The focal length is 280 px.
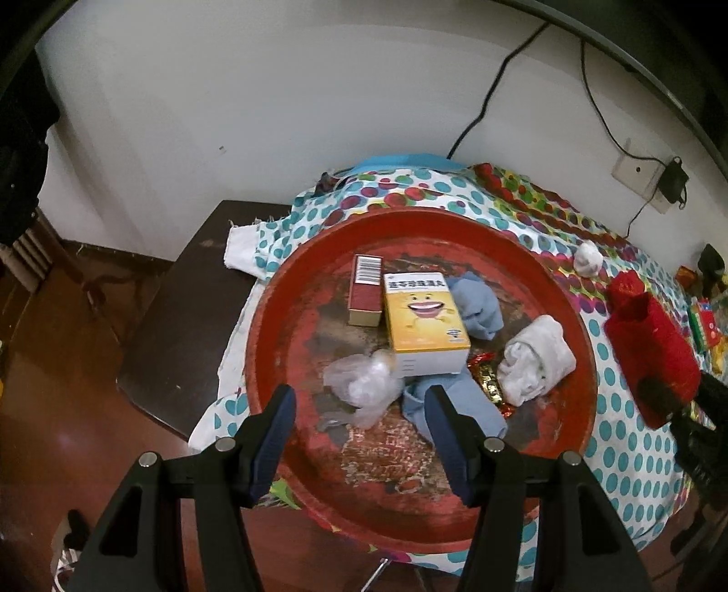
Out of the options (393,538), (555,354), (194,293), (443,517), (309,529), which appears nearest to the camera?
(393,538)

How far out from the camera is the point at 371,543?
137mm

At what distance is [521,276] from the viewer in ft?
0.95

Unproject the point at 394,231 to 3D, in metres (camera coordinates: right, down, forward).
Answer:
(0.041, -0.095, 0.307)

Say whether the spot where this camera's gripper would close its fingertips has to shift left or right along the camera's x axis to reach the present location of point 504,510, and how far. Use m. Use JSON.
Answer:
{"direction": "right", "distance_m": 0.035}

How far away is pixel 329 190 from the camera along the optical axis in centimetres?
41.6

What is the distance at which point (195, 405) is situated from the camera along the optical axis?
352mm

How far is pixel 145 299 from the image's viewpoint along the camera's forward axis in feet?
3.14

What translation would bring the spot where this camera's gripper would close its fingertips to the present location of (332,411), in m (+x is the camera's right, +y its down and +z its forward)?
(-0.022, 0.046, 0.090)

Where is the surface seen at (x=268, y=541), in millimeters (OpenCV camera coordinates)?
(-308, 768, 678)

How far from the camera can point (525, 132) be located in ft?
1.00

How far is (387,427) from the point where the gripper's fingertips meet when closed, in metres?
0.10

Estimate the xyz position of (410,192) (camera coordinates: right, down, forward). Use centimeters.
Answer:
(6.6, -15.6, 33.0)

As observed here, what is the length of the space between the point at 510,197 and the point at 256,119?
0.47 metres

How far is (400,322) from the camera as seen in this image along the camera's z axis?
0.19 metres

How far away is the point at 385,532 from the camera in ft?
0.48

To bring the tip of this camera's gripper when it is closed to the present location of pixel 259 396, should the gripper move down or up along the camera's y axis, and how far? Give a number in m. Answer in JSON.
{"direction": "down", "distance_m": 0.025}

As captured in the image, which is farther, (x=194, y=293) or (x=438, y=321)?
(x=194, y=293)

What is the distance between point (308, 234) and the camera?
0.40 metres

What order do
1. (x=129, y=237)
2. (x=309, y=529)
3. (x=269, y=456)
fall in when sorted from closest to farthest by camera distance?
(x=269, y=456) → (x=309, y=529) → (x=129, y=237)

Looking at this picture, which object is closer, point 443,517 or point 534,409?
point 443,517

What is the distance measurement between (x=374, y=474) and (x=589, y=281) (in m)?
0.39

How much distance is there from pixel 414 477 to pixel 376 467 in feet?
0.10

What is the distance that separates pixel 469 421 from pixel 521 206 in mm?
425

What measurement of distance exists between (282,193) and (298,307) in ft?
1.28

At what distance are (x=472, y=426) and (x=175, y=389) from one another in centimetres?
43.8

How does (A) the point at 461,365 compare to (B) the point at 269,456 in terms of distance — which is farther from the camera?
(A) the point at 461,365
